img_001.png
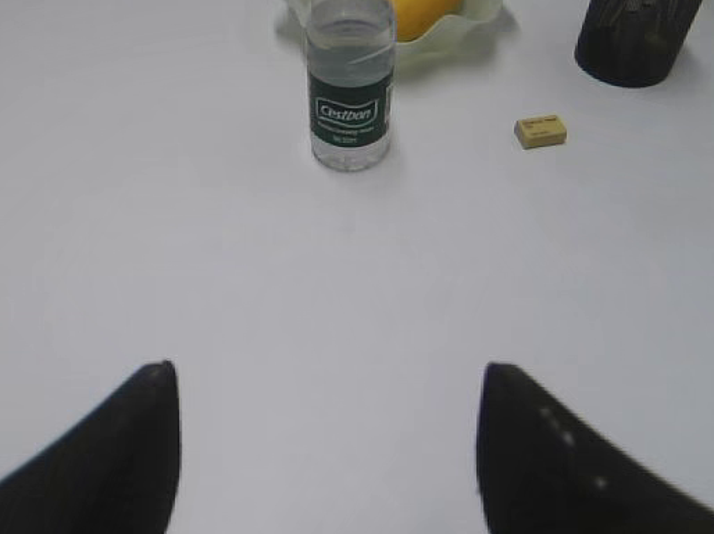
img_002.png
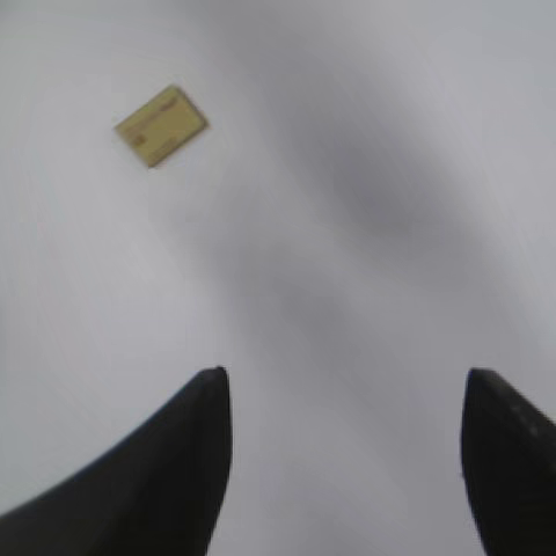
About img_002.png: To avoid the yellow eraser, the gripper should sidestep right.
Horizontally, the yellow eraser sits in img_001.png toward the right.
